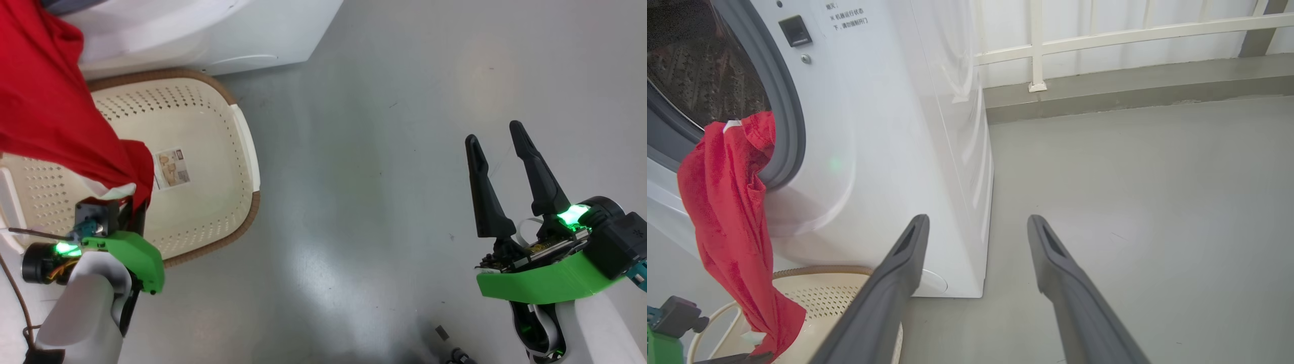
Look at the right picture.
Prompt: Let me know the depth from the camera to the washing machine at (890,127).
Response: 0.235 meters or so.

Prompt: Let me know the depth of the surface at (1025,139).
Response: 0.872 meters or so.

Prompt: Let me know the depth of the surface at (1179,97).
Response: 0.836 meters or so.

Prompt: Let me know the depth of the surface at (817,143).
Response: 0.277 meters or so.

